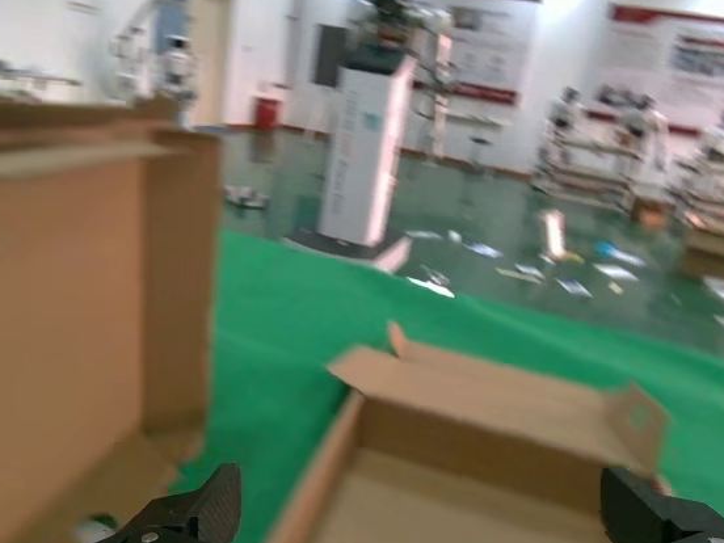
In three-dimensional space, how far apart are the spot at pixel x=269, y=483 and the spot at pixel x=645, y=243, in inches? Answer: 211.7
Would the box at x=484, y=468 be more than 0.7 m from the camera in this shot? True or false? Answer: false
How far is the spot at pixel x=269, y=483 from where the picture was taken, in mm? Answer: 390
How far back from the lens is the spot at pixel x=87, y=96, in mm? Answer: 4986
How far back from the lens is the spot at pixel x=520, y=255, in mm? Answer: 3955
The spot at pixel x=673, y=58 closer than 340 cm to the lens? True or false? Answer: false
